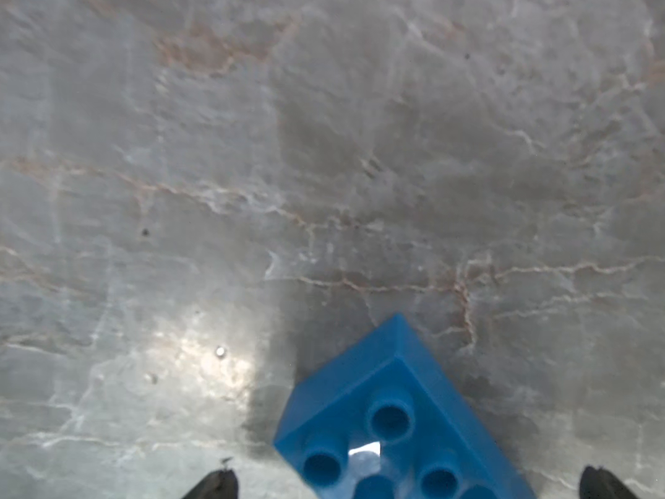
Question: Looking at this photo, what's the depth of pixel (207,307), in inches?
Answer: That's 4 inches.

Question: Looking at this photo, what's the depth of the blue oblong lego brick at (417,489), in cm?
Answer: Roughly 8 centimetres from the viewpoint.

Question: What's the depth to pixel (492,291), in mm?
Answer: I'd say 90 millimetres.

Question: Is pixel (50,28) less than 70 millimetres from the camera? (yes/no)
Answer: No.

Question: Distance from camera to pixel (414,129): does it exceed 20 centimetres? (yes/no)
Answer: No.

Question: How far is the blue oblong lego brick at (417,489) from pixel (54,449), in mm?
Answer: The distance is about 92 millimetres.

